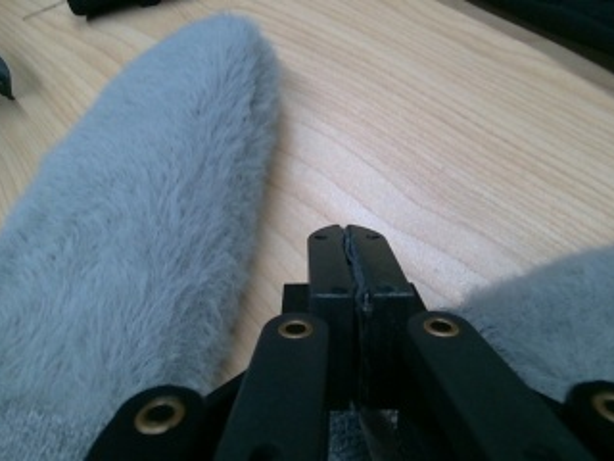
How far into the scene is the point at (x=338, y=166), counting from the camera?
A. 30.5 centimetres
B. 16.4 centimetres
B
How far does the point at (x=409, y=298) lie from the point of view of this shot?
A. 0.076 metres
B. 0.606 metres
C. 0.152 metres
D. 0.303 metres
A
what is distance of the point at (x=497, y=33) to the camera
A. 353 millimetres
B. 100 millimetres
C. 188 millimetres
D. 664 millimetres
C
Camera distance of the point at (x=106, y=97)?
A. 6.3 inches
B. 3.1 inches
A
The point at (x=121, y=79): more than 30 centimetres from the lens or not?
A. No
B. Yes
A
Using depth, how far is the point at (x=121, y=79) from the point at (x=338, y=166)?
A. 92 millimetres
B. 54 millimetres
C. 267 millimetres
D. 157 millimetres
A
